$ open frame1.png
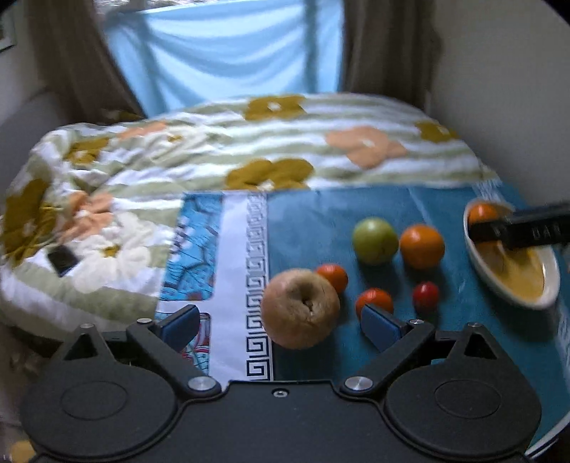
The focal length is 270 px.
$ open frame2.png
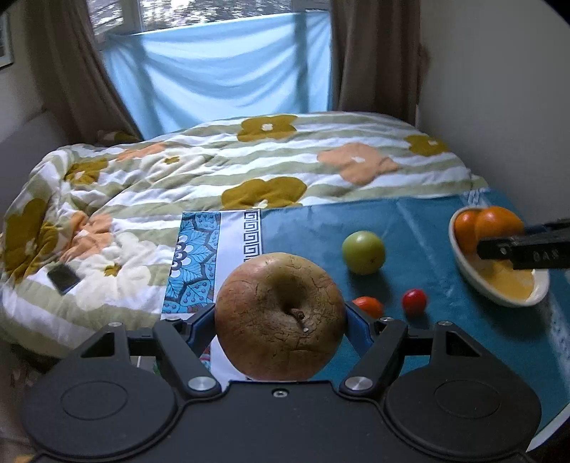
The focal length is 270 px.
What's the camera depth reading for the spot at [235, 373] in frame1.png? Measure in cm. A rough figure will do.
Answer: 23 cm
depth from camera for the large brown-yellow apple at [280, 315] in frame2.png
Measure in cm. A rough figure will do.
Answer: 12 cm
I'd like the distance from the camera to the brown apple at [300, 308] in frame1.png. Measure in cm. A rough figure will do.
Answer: 21 cm
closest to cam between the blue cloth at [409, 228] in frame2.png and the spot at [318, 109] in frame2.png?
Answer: The blue cloth at [409, 228] in frame2.png
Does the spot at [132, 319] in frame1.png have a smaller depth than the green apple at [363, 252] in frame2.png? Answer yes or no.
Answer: No
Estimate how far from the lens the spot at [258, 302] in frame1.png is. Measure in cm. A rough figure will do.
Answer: 28 cm
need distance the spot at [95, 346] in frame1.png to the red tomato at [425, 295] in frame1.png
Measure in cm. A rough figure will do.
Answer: 28 cm
